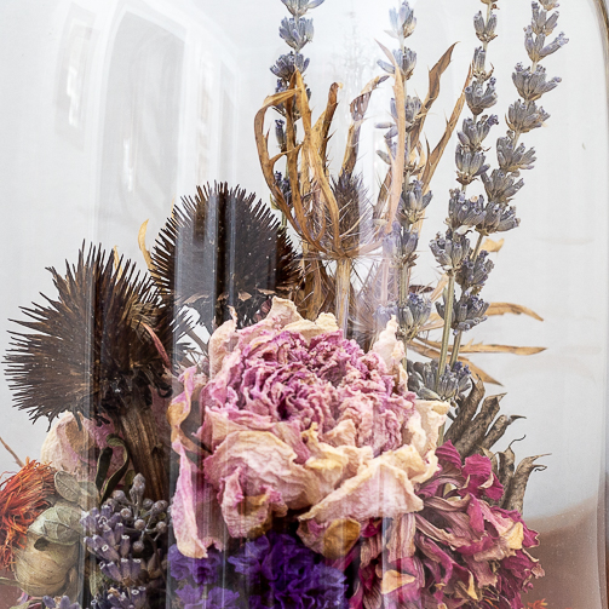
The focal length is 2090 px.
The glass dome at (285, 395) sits 45.2 cm from the camera.
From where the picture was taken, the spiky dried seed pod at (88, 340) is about 48.2 cm away.
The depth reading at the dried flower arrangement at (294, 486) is 44.9 cm.
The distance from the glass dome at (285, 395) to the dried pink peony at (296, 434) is 0.9 cm.
